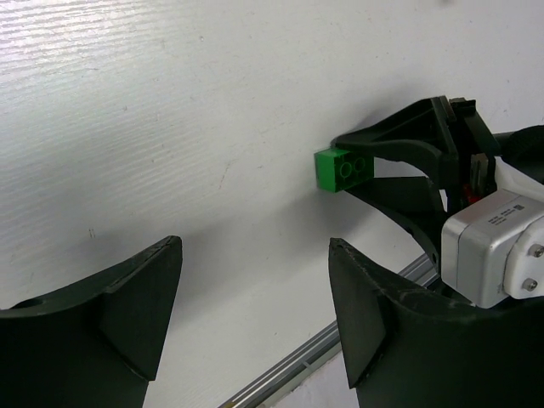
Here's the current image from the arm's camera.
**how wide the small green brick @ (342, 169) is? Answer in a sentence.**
From the image, the width of the small green brick @ (342, 169) is estimated at 3.4 cm.

